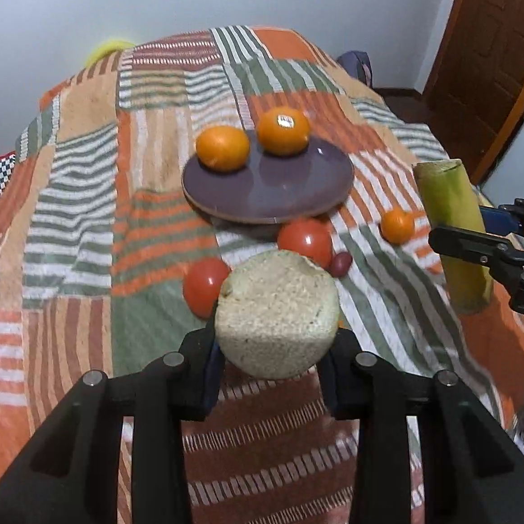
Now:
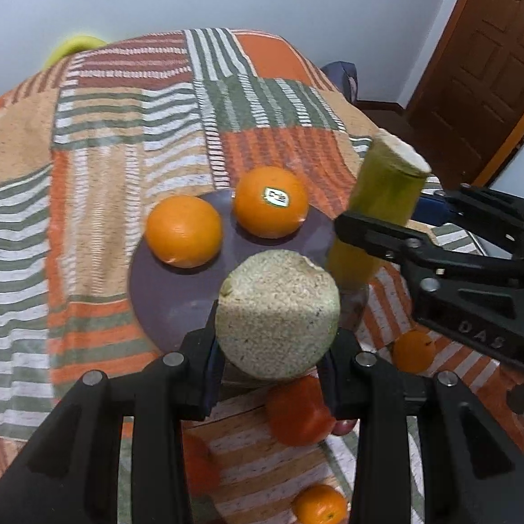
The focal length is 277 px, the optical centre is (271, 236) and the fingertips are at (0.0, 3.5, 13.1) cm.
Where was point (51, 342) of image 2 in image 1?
[116, 225]
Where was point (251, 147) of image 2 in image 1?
[270, 104]
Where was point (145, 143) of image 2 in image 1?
[189, 106]
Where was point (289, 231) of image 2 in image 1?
[299, 148]
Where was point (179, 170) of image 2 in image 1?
[217, 119]
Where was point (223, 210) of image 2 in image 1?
[250, 137]
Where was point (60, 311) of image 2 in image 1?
[127, 203]
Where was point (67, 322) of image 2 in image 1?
[134, 205]
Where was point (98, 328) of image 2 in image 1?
[157, 209]
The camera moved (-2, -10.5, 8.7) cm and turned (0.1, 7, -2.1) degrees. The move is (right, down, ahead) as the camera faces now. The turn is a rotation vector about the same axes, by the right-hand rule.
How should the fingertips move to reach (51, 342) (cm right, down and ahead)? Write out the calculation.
Match in image 1: (116, 225)
Lens distortion: too large to triangulate
Estimated depth ≈ 15.9 cm
Right of the camera ≈ -17.9 cm
Down from the camera ≈ 8.6 cm
From the fingertips = (right, down, depth) - fingertips = (-17.9, 8.6, 15.9) - (0.0, 3.5, 13.1) = (-17.9, 5.1, 2.8) cm
Between the fingers? no
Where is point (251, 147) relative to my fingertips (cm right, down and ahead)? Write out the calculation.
Match in image 1: (270, 104)
Lens distortion: too large to triangulate
Estimated depth ≈ 32.1 cm
Right of the camera ≈ -2.4 cm
Down from the camera ≈ -10.8 cm
From the fingertips = (right, down, depth) - fingertips = (-2.4, -10.8, 32.1) - (0.0, 3.5, 13.1) = (-2.4, -14.3, 19.0) cm
Between the fingers? no
